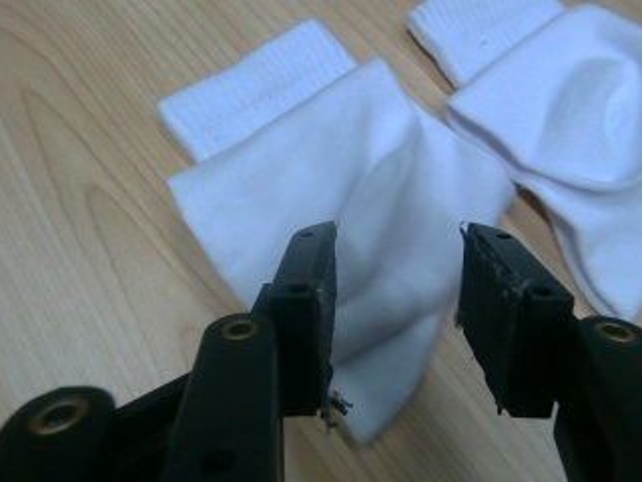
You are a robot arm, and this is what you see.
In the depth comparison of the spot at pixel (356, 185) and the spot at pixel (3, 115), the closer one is the spot at pixel (356, 185).
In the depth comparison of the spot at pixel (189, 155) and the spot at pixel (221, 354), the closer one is the spot at pixel (221, 354).
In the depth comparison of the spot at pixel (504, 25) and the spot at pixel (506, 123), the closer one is the spot at pixel (506, 123).
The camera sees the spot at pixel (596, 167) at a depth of 136 millimeters.
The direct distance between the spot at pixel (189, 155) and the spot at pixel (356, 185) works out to 69 millimeters.
